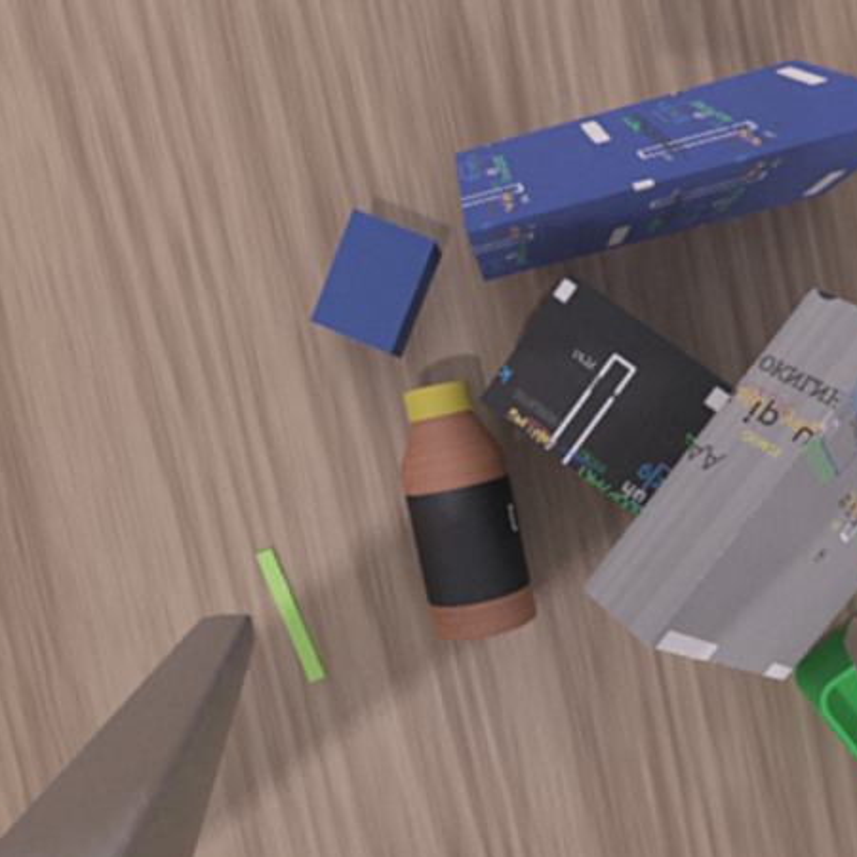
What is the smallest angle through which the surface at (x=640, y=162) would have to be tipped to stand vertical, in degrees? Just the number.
31
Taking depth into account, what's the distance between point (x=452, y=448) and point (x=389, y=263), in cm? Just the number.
9
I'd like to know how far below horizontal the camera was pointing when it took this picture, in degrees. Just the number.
82
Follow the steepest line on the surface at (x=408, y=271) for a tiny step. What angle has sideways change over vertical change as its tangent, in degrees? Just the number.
89
